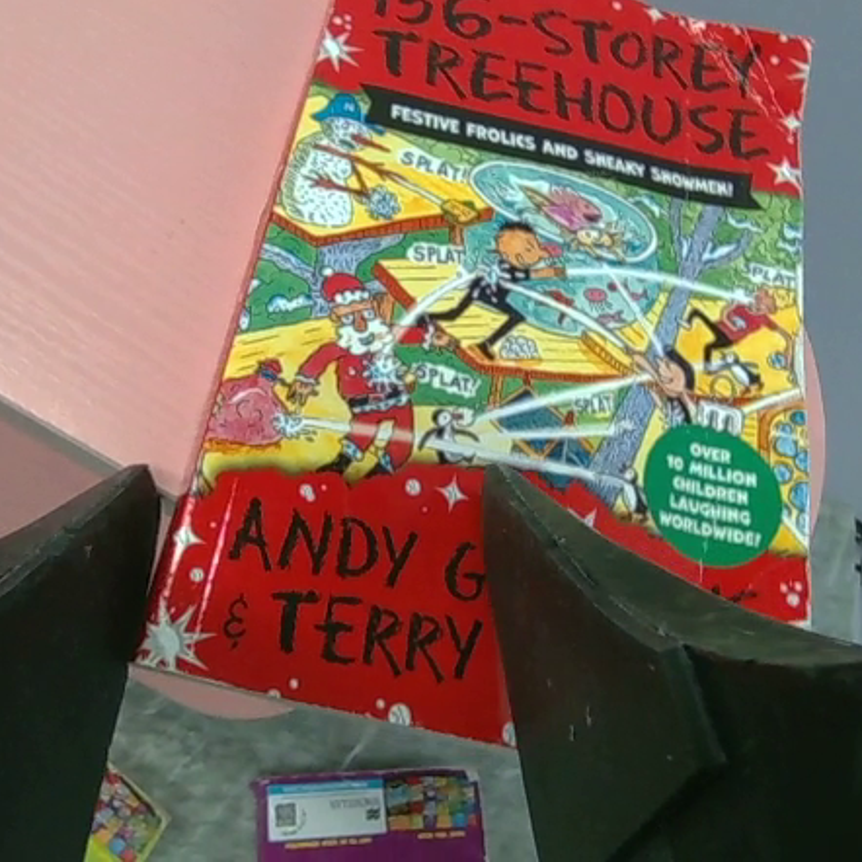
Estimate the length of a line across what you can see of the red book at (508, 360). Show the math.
Physical span ≈ 12.5 cm
Opposite edges: (250, 281), (807, 452)
Span in pixels = √((807 - 250)² + (452 - 281)²) = 583 px
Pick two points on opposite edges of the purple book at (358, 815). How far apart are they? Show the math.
Physical span ≈ 12.7 cm
Opposite edges: (258, 815), (480, 815)
Span in pixels = 480 - 258 = 222 px
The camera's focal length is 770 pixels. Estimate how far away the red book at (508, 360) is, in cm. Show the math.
Depth = focal length · physical span / span in pixels = 770 · 12.5 / 583 = 16.5 cm
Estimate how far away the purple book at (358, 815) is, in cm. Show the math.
Depth = focal length · physical span / span in pixels = 770 · 12.7 / 222 = 44.0 cm
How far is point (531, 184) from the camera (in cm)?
17.4
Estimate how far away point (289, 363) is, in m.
0.150
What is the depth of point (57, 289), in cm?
15.6
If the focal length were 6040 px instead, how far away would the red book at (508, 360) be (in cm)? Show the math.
Depth = focal length · physical span / span in pixels = 6040 · 12.5 / 583 = 129.5 cm
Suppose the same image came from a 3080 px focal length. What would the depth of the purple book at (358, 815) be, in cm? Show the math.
Depth = focal length · physical span / span in pixels = 3080 · 12.7 / 222 = 176.2 cm
